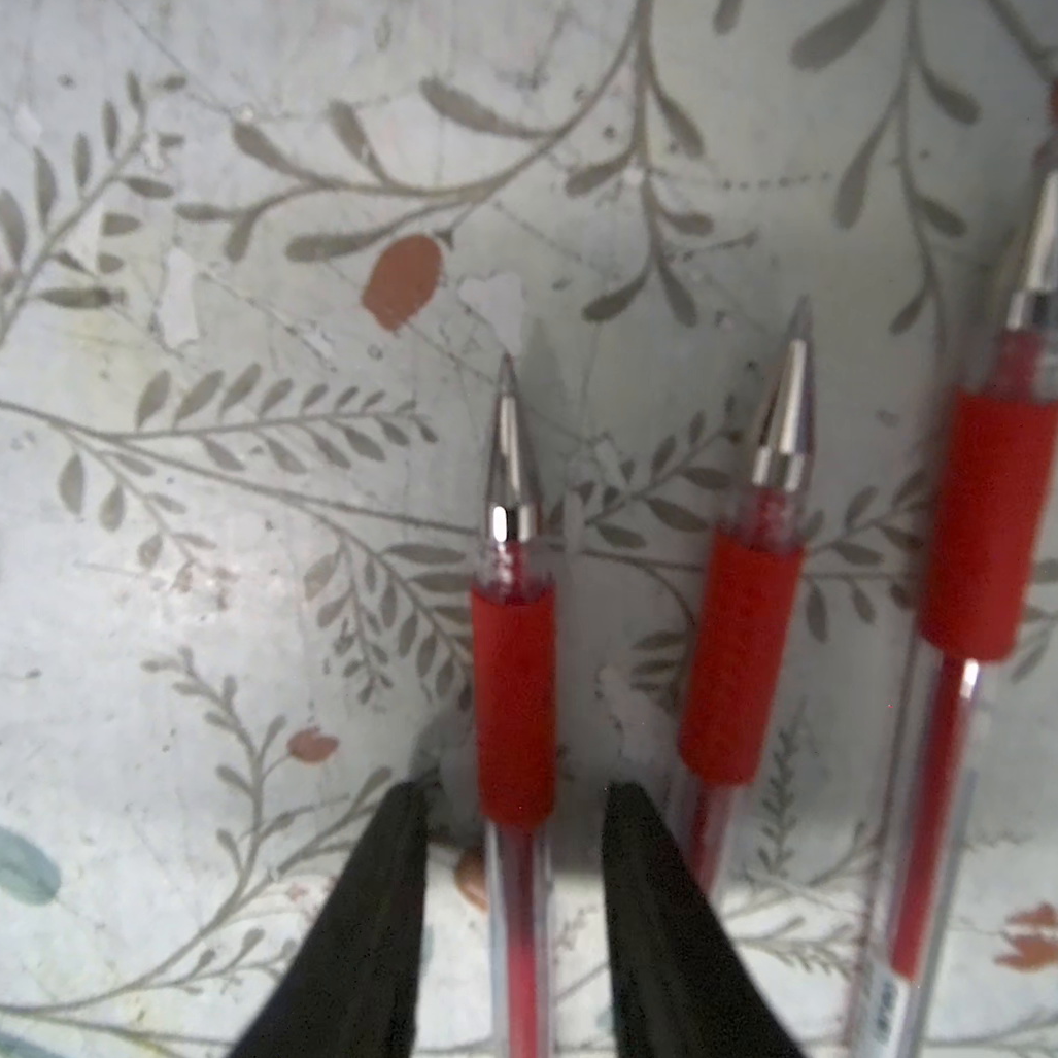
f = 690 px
I'd like to know the width of the red-banded pen at pixel (x=757, y=540). Answer in a sentence.
Answer:
A gripper closing on the red-banded pen at pixel (x=757, y=540) needs an opening of about 10 mm.
how long is the red grip at pixel (x=1004, y=433)
Answer in a sentence.
Answer:
From one end to the other, the red grip at pixel (x=1004, y=433) is roughly 29 mm.
